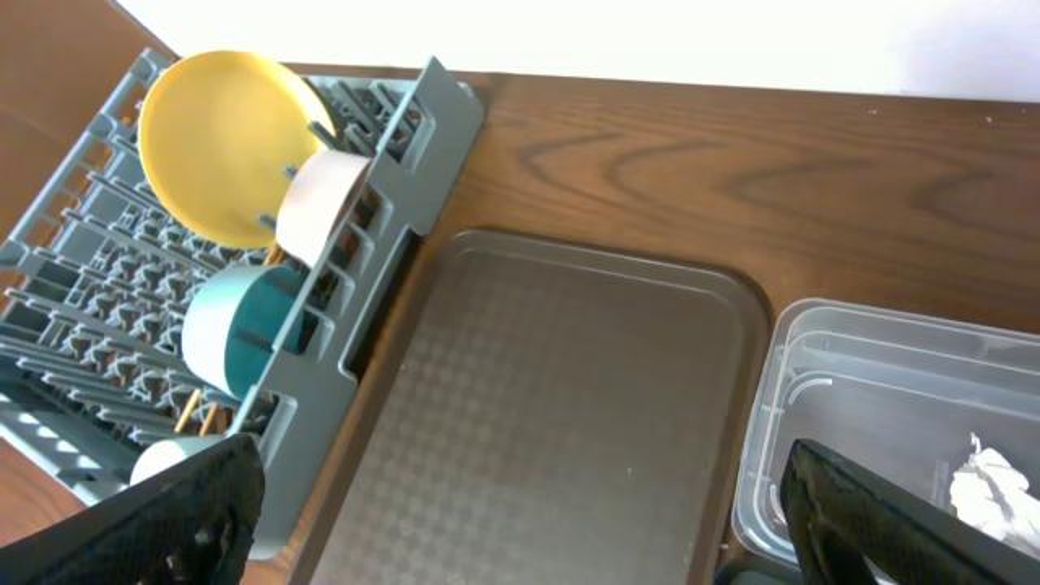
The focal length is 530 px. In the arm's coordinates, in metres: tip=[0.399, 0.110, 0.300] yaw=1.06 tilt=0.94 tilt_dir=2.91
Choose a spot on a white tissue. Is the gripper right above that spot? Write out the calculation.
White tissue: pixel (992, 501)
Going straight down, the gripper lands at: (678, 532)
Offset right in the picture ≈ 0.170 m
Offset up in the picture ≈ 0.014 m
Picture right, in the arm's axes = (cos(yaw), sin(yaw)) = (cos(1.06), sin(1.06)) = (0.489, 0.872)
Picture up, in the arm's axes = (-sin(yaw), cos(yaw)) = (-0.872, 0.489)
Move = offset right × picture right + offset up × picture up = 0.170 × (0.489, 0.872) + 0.014 × (-0.872, 0.489) = (0.071, 0.155) m
New position = tip + move = (0.399, 0.110) + (0.071, 0.155) = (0.470, 0.265) m
Distance to move = √(0.071² + 0.155²) = 0.170 m
Lined up (within 0.02 m)? 0.170 ≥ 0.02, so no
